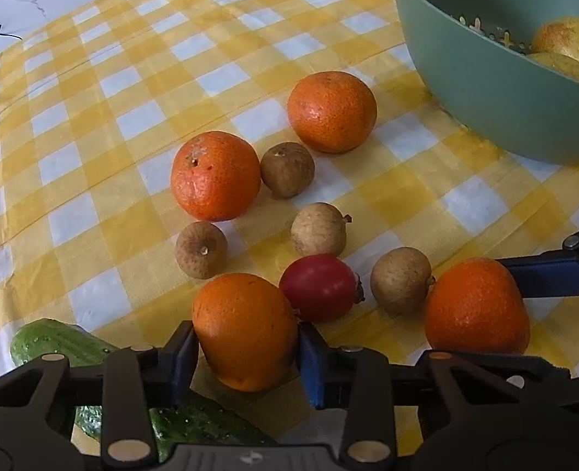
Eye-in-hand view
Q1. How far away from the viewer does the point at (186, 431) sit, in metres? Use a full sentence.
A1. The point at (186, 431) appears at a camera distance of 0.122 m.

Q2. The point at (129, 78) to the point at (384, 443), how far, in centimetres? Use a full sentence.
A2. The actual distance between the point at (129, 78) and the point at (384, 443) is close to 30.2 cm.

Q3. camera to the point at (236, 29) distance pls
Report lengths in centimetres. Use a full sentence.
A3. The depth of the point at (236, 29) is 29.9 cm.

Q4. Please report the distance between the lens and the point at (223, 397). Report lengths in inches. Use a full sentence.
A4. The camera sees the point at (223, 397) at a depth of 6.3 in.

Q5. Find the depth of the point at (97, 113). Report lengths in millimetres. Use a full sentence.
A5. The point at (97, 113) appears at a camera distance of 262 mm.

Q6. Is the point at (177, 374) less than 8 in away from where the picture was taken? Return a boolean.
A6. True

